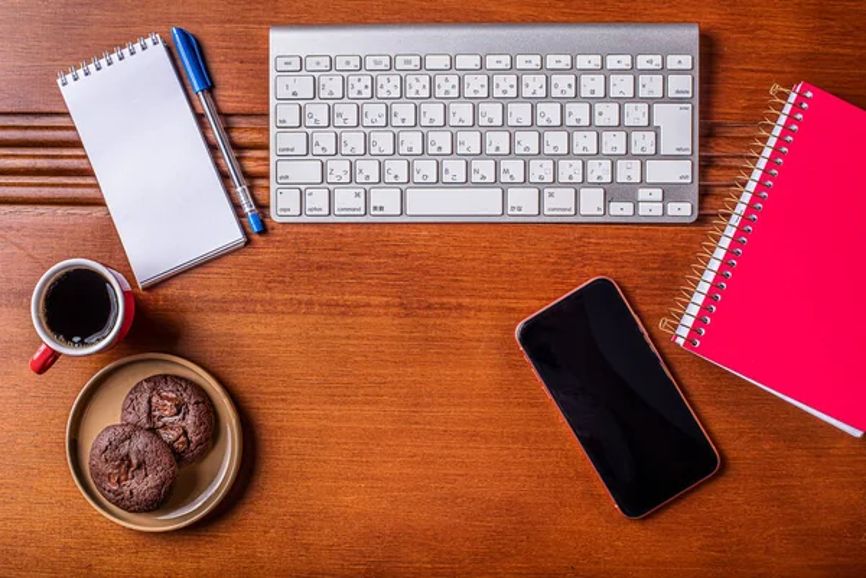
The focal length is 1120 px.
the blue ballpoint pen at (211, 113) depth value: 738 millimeters
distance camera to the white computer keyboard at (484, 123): 731 millimeters
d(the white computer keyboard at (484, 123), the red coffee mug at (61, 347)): 304 millimeters
